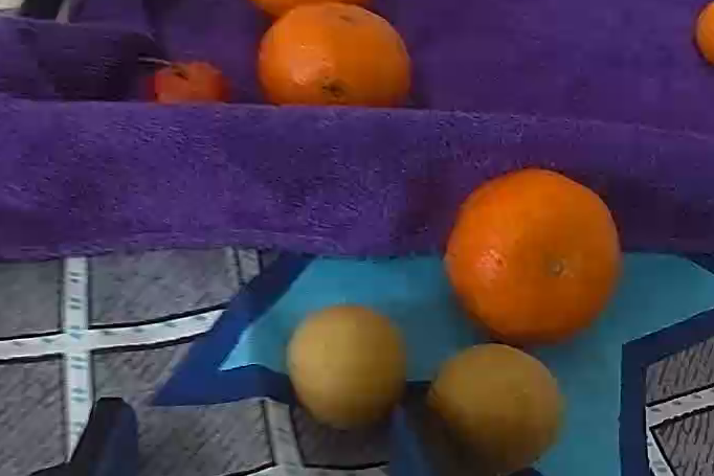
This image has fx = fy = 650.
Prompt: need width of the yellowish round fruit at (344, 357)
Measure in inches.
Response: 0.9 in

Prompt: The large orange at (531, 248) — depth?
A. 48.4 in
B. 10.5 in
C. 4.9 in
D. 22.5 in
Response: C.

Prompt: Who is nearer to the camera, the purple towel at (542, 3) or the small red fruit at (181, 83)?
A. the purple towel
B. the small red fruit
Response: B.

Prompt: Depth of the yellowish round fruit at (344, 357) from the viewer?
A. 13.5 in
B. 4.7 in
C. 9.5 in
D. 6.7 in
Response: B.

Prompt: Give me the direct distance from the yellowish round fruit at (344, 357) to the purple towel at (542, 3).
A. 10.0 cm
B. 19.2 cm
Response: B.

